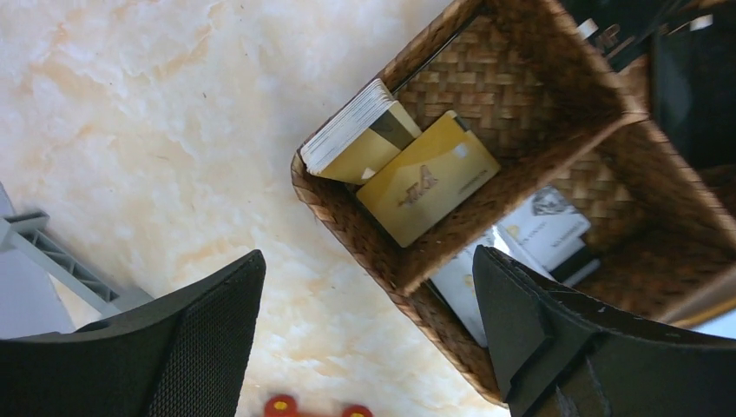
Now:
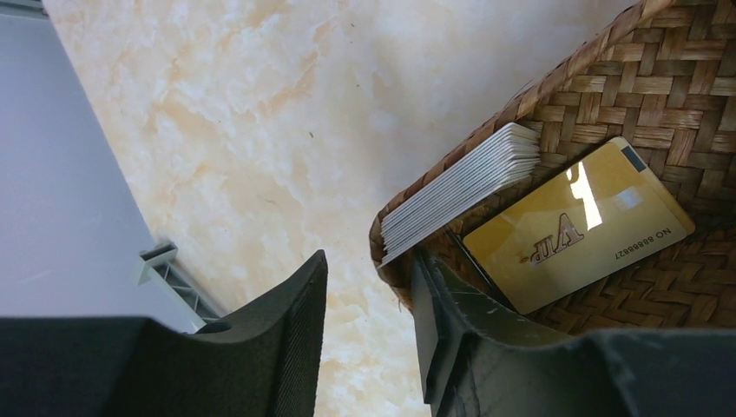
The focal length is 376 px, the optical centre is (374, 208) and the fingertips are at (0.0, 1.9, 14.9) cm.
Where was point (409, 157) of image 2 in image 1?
[289, 112]
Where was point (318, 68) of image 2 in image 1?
[212, 39]
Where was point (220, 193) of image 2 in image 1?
[106, 153]
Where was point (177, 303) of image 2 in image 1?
[47, 272]
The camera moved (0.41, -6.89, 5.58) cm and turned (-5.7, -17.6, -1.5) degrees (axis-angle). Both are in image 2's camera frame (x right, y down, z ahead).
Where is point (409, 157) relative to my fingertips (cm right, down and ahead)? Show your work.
Match in image 1: (289, 112)
Lens distortion: small
Corrected for the turn = (289, 112) rotated by (5.7, 17.6, 1.5) degrees = (408, 72)
Parallax in y = 72 - 157 = -85 px
Pixels from centre = 72 - 208 = -136 px
Depth = (focal length * move down - pixels from centre * move ahead) / parallax = (376 * (-6.89) - (-136) * 5.58) / (-85) = (-2590.64 - (-758.88)) / (-85) = -1831.76 / (-85) = 21.6 cm
Right of the camera = (x - centre x) * depth / focal length = (409 - 374) * 21.6 / 376 = 2.0 cm
Down from the camera = (y - centre y) * depth / focal length = (157 - 208) * 21.6 / 376 = -2.9 cm
From the fingertips = (right, down, depth) - fingertips = (2.0, -2.9, 21.6) - (0.0, 1.9, 14.9) = (2.0, -4.8, 6.7) cm
Between the fingers? no
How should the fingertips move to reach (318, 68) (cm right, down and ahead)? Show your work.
Match in image 1: (212, 39)
Lens distortion: small
Corrected for the turn = (212, 39) rotated by (5.7, 17.6, 1.5) degrees = (337, 5)
Parallax in y = 5 - 68 = -63 px
Pixels from centre = 5 - 208 = -203 px
Depth = (focal length * move down - pixels from centre * move ahead) / parallax = (376 * (-6.89) - (-203) * 5.58) / (-63) = (-2590.64 - (-1132.74)) / (-63) = -1457.9 / (-63) = 23.1 cm
Right of the camera = (x - centre x) * depth / focal length = (318 - 374) * 23.1 / 376 = -3.4 cm
Down from the camera = (y - centre y) * depth / focal length = (68 - 208) * 23.1 / 376 = -8.6 cm
From the fingertips = (right, down, depth) - fingertips = (-3.4, -8.6, 23.1) - (0.0, 1.9, 14.9) = (-3.4, -10.5, 8.2) cm
Between the fingers? no
